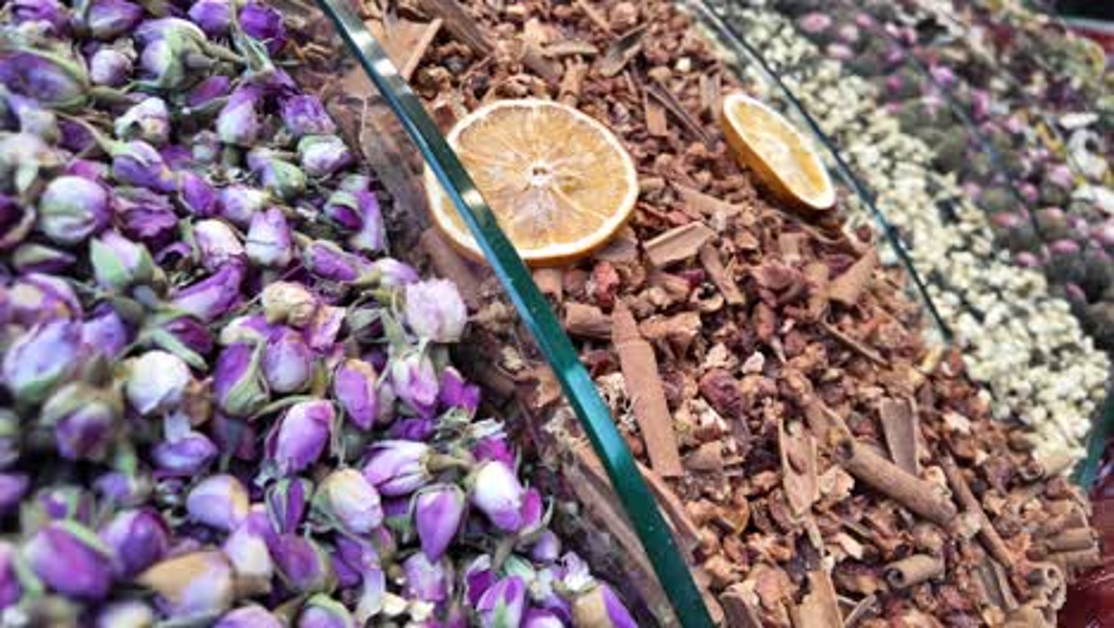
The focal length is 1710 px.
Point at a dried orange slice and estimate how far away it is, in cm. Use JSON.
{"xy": [541, 179], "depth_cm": 48.9}
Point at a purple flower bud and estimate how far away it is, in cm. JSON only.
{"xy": [193, 583], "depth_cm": 35.3}
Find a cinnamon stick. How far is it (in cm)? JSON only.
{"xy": [646, 393], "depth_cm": 46.2}
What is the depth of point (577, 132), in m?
0.515
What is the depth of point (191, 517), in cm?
37.2
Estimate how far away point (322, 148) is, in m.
0.449
